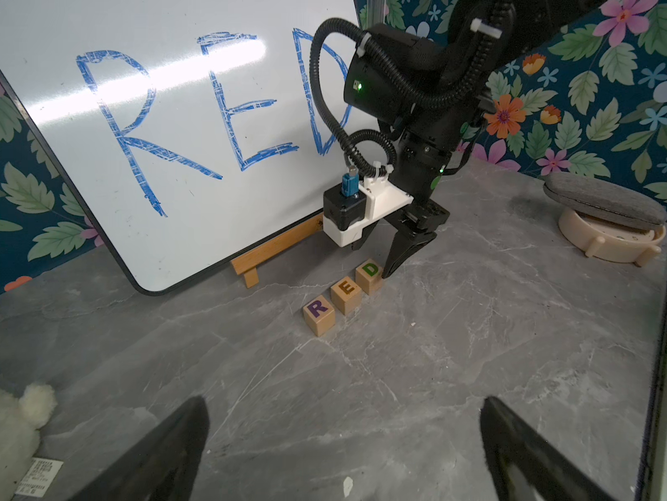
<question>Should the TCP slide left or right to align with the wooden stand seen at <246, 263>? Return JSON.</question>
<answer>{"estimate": "left"}</answer>
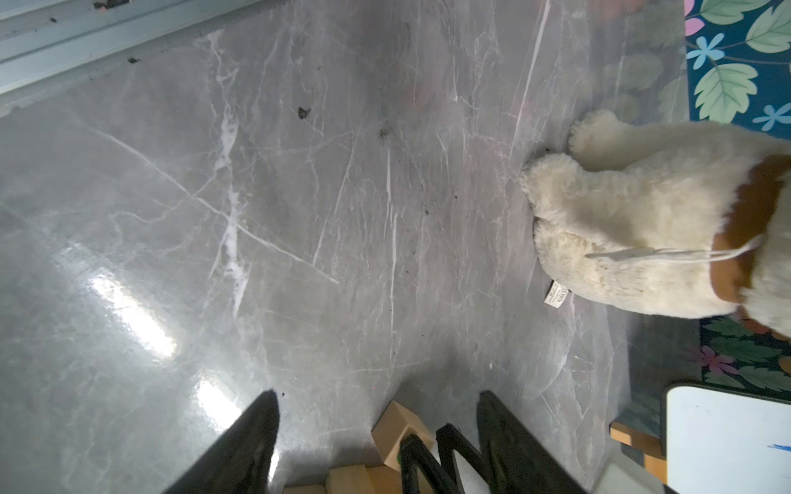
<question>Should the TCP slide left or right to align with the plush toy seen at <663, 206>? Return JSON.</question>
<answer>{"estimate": "right"}</answer>
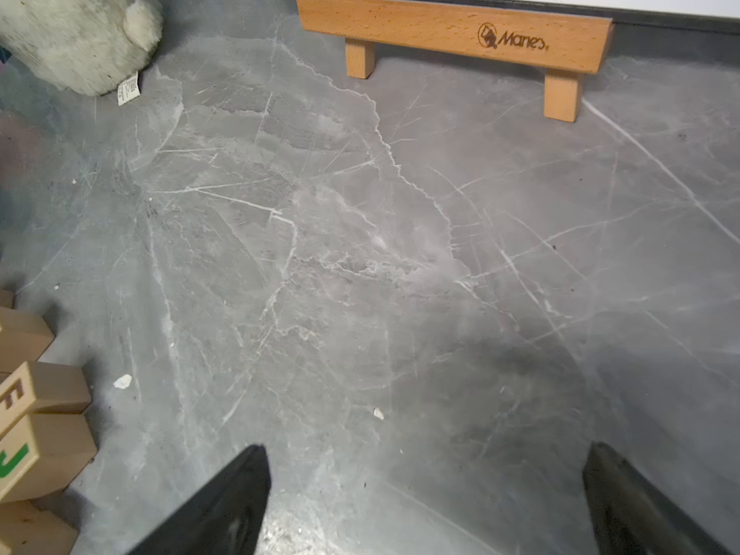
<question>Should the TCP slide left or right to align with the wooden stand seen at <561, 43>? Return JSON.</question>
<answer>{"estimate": "right"}</answer>
